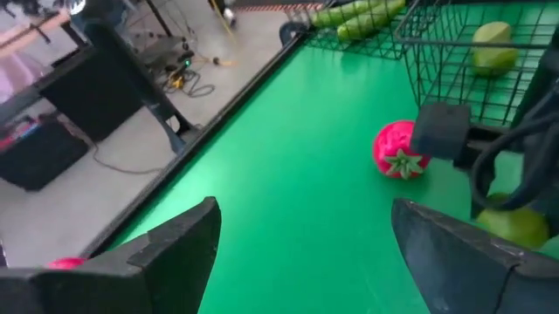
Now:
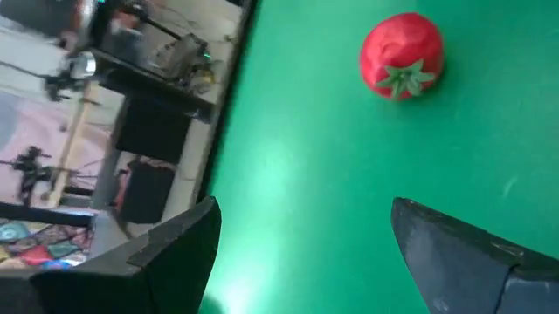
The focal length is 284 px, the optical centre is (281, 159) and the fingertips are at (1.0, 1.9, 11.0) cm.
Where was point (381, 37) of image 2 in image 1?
[400, 129]
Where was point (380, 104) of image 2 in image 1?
[371, 175]
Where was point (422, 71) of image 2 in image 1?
[417, 164]
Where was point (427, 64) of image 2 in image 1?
[423, 160]
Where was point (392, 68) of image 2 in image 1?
[401, 152]
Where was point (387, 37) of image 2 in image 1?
[404, 131]
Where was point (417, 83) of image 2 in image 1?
[409, 171]
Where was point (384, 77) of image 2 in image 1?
[393, 155]
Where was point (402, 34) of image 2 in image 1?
[411, 133]
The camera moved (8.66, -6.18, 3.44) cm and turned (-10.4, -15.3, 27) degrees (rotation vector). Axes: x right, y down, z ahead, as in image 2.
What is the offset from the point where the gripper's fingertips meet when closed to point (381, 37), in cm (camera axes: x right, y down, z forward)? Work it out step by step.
Match in image 1: (400, 129)
Lens distortion: small
Corrected for the turn = (400, 129) rotated by (10.4, 15.3, -27) degrees = (463, -16)
Parallax in x = 463 - 381 = 82 px
Pixels from centre = 463 - 281 = 182 px
Depth = (focal length · move right - pixels from centre · move ahead) / parallax = (284 · 8.66 - 182 · 3.44) / 82 = (2459.44 - 626.08) / 82 = 1833.36 / 82 = 22.4 cm
Right of the camera = (x - centre x) · depth / focal length = (381 - 281) · 22.4 / 284 = 7.9 cm
Down from the camera = (y - centre y) · depth / focal length = (37 - 159) · 22.4 / 284 = -9.6 cm
Offset = (right, down, depth) - fingertips = (7.9, -9.6, 22.4) - (1.0, 1.9, 11.0) = (6.9, -11.5, 11.4) cm
Is that point where the fingertips would close? no
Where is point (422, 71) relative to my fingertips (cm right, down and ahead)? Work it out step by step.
Match in image 1: (417, 164)
Lens distortion: small
Corrected for the turn = (417, 164) rotated by (10.4, 15.3, -27) degrees = (502, 12)
Parallax in x = 502 - 422 = 80 px
Pixels from centre = 502 - 281 = 221 px
Depth = (focal length · move right - pixels from centre · move ahead) / parallax = (284 · 8.66 - 221 · 3.44) / 80 = (2459.44 - 760.24) / 80 = 1699.2 / 80 = 21.2 cm
Right of the camera = (x - centre x) · depth / focal length = (422 - 281) · 21.2 / 284 = 10.5 cm
Down from the camera = (y - centre y) · depth / focal length = (71 - 159) · 21.2 / 284 = -6.6 cm
Offset = (right, down, depth) - fingertips = (10.5, -6.6, 21.2) - (1.0, 1.9, 11.0) = (9.5, -8.5, 10.2) cm
Is that point where the fingertips would close? no
